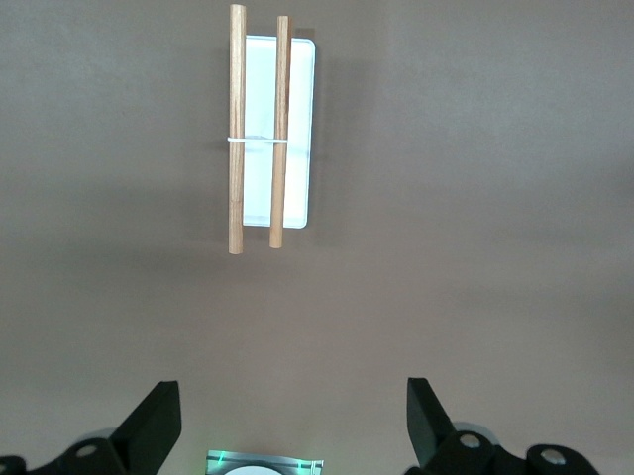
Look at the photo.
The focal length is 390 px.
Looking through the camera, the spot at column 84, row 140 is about 20 in away.
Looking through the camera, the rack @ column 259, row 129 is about 20 in away.
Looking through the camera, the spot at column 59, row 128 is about 20 in away.
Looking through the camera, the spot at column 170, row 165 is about 20 in away.
